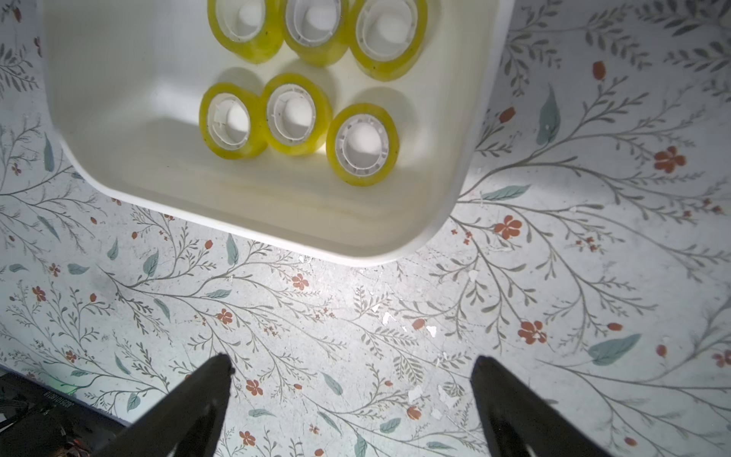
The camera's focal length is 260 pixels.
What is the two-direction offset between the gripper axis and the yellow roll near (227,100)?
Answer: 0.095 m left, then 0.080 m up
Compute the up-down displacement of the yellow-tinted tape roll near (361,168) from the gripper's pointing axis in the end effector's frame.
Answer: 0.042 m up
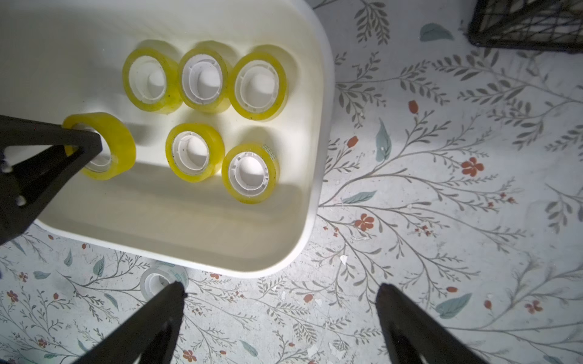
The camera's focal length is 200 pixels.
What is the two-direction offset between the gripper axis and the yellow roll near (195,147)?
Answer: 0.086 m left, then 0.026 m up
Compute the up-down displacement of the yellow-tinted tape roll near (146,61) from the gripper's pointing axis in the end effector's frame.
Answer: 0.094 m up
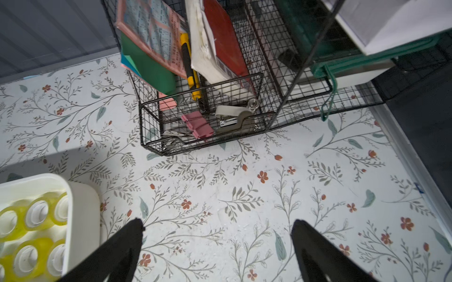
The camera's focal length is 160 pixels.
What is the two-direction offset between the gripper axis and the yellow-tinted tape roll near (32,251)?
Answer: 0.293 m left, then 0.169 m down
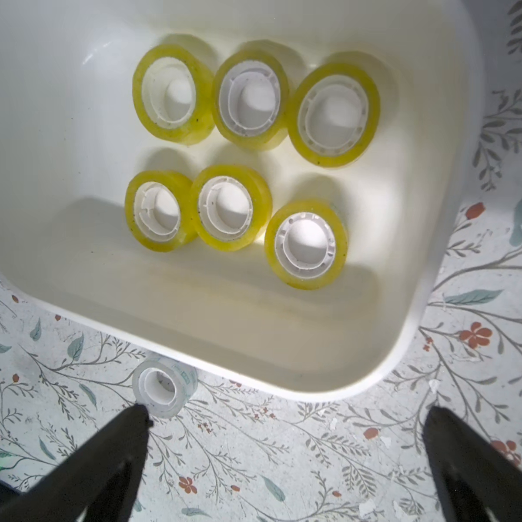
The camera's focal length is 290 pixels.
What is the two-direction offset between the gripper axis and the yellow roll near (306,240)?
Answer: 0.009 m right, then 0.014 m up
